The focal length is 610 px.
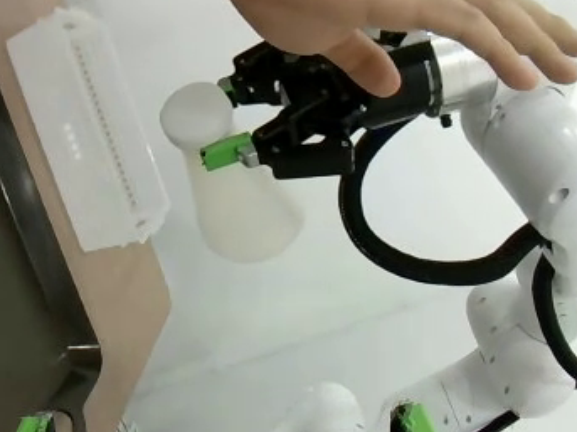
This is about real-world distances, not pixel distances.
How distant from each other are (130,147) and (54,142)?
0.652ft

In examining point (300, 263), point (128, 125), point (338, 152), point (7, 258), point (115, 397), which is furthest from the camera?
point (300, 263)

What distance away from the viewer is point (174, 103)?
1.404ft

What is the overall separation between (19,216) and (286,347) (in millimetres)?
1175

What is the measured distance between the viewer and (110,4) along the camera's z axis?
1375mm

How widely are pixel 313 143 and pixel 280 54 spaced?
0.079 meters

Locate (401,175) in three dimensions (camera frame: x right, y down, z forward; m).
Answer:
(0.279, -0.100, 1.490)

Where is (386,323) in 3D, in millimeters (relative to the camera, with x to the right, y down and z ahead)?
(264, 284, 1602)

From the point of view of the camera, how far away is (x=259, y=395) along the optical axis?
5.480 feet

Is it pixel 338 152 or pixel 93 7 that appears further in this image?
pixel 93 7

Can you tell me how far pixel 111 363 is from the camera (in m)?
0.647

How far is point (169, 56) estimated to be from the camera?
1412 mm

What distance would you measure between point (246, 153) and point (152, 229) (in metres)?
0.331

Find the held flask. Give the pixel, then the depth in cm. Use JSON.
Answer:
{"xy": [239, 189], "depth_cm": 47.9}

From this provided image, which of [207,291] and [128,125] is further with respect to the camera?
[207,291]

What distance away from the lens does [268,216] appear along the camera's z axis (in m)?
0.503

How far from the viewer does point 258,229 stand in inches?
19.95

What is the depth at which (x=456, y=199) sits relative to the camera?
149.6 centimetres
